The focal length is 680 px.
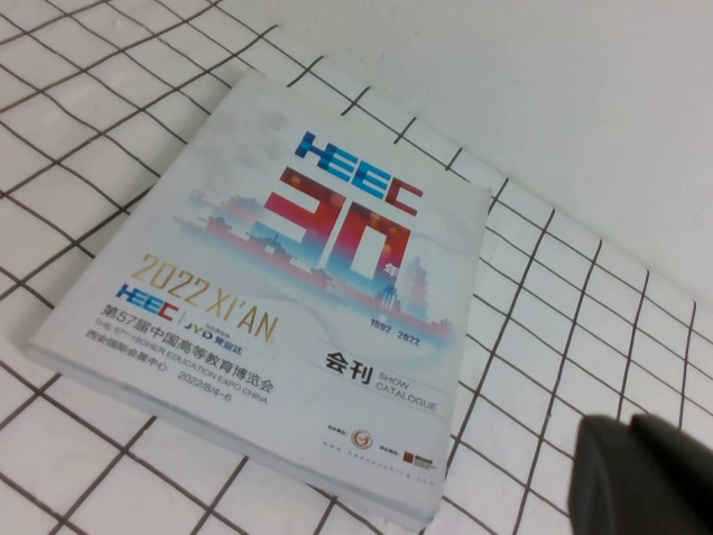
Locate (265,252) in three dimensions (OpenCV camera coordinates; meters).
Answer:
(-0.056, -0.009, 0.414)

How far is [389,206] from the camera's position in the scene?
49.3 cm

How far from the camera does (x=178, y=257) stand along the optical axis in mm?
385

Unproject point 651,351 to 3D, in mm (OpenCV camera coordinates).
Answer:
(231, 66, 535)

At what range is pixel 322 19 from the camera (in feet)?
1.949

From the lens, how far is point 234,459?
1.113 ft

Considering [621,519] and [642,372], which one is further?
[642,372]

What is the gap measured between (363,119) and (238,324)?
267 mm

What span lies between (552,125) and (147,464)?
411mm

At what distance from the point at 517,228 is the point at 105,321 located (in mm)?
348

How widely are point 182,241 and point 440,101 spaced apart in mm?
293

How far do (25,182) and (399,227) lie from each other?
239 millimetres

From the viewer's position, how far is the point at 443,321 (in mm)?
437

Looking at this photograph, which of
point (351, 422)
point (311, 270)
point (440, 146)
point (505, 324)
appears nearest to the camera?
point (351, 422)

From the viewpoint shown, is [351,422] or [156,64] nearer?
[351,422]

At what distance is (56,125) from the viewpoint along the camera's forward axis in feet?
1.415

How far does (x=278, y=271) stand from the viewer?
408 mm

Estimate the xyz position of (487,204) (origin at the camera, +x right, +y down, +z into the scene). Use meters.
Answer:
(0.104, -0.050, 0.545)

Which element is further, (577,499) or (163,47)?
(163,47)

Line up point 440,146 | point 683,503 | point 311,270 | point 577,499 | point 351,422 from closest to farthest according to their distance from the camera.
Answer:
1. point 683,503
2. point 577,499
3. point 351,422
4. point 311,270
5. point 440,146

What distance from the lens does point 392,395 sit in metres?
0.382

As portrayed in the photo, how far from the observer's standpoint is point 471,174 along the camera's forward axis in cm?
58.8

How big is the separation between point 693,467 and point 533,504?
32.7cm
